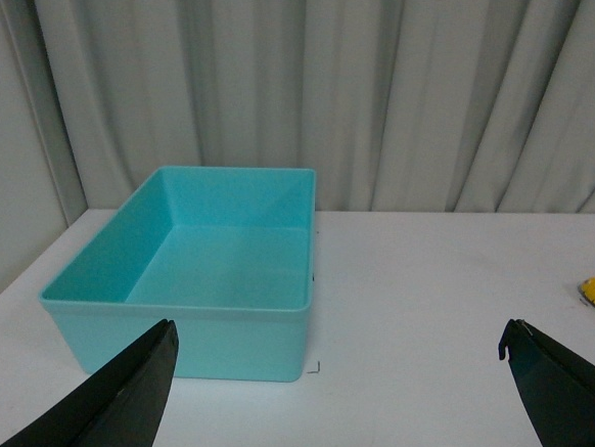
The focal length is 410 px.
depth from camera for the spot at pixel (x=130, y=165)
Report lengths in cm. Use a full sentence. Looking through the camera, the spot at pixel (x=130, y=165) is about 64.4 cm away.
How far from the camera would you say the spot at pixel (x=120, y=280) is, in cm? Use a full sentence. The camera sees the spot at pixel (x=120, y=280) at a depth of 46.9 cm.
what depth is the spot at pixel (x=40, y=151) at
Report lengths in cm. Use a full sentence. From where the picture was taken, the spot at pixel (x=40, y=151) is about 58.0 cm away.
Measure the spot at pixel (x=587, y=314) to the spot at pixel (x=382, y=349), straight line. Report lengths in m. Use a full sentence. A string stretched from the spot at pixel (x=587, y=314) to the spot at pixel (x=382, y=349) would measure 0.269 m.
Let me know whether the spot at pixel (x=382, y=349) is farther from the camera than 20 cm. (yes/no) yes
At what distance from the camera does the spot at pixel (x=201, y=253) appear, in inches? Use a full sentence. From where the picture was taken, the spot at pixel (x=201, y=253) is about 23.1 in away.
